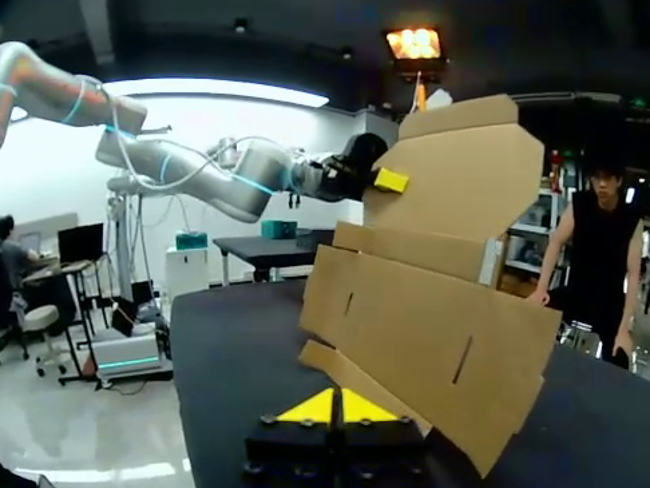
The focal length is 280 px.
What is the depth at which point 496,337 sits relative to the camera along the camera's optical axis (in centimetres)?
16.9

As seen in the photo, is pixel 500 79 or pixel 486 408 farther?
pixel 500 79

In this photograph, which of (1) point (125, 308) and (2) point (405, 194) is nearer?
(2) point (405, 194)

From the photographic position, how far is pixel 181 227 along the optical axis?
2802mm

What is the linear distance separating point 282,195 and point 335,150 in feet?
3.322

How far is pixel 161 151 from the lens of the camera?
487mm

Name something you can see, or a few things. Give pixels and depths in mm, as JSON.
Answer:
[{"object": "box", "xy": [435, 328], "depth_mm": 226}]

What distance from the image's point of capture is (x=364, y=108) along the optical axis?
3.689m

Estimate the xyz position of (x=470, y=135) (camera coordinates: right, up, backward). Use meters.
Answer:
(0.162, 0.129, -0.273)

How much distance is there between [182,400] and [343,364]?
0.711 feet

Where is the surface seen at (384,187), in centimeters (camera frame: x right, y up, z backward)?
(7.8, 7.5, -36.0)

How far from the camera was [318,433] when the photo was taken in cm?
6.7

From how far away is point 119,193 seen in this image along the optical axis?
1.316 meters

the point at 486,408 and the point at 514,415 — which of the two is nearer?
the point at 514,415

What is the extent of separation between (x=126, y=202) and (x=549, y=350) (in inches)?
77.09

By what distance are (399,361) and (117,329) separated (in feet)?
5.621

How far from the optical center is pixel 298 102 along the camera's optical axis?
10.511 ft

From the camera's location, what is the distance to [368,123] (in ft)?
12.194
